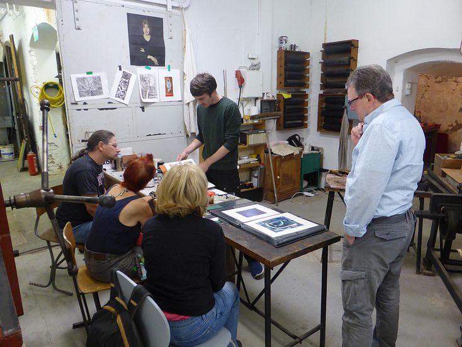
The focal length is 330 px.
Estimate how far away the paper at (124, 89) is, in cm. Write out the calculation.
Opposite edges: (128, 70), (117, 101)
True size ≈ 35.8 cm
Apparent size = √((128 − 117)² + (101 − 70)²) = 33 px
Distance from the camera = focal length × true size ÷ apparent size = 330 × 35.8 ÷ 33 = 358.0 cm
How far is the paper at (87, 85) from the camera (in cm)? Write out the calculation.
Opposite edges: (71, 87), (108, 87)
True size ≈ 37.9 cm
Apparent size = 108 − 71 = 37 px
Distance from the camera = focal length × true size ÷ apparent size = 330 × 37.9 ÷ 37 = 338.0 cm
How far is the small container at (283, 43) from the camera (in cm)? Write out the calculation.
Opposite edges: (283, 35), (283, 50)
True size ≈ 20.7 cm
Apparent size = 50 − 35 = 15 px
Distance from the camera = focal length × true size ÷ apparent size = 330 × 20.7 ÷ 15 = 455.4 cm
